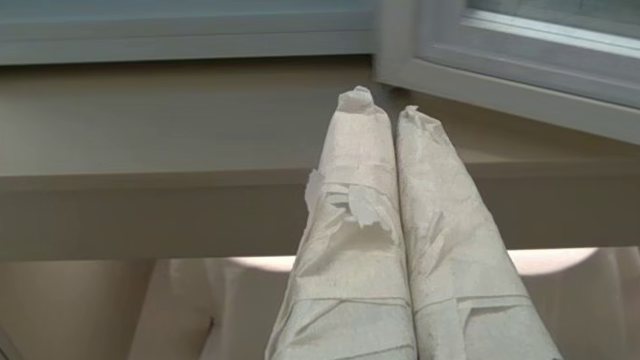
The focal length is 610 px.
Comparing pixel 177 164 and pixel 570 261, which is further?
pixel 570 261

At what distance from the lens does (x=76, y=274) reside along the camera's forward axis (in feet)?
2.381

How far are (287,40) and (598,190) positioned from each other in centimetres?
25.2

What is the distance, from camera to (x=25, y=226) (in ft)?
1.516

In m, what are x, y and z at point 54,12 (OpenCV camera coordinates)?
(-0.204, -0.129, 0.481)

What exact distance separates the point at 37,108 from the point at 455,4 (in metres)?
0.320

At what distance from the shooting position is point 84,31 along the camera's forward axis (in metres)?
0.479

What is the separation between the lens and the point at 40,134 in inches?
17.89

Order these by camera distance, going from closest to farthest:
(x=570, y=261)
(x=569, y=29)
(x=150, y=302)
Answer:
(x=569, y=29) < (x=570, y=261) < (x=150, y=302)

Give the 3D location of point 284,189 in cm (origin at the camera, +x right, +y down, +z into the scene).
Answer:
(-2.3, 0.7, 42.6)

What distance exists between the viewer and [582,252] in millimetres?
648

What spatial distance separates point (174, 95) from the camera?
47.5 cm

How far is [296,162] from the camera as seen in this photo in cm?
41.8

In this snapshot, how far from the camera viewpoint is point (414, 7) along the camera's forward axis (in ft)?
1.283

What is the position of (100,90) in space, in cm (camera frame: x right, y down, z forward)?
(-17.1, -7.0, 48.8)

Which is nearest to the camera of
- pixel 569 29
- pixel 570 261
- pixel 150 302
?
pixel 569 29

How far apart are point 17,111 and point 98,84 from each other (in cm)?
6.2

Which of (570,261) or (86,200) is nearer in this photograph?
(86,200)

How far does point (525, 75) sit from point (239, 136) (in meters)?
0.198

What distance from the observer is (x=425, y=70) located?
0.414 m

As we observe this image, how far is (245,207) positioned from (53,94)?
0.606 ft

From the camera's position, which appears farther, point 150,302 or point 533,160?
point 150,302

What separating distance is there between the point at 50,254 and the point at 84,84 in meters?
0.136
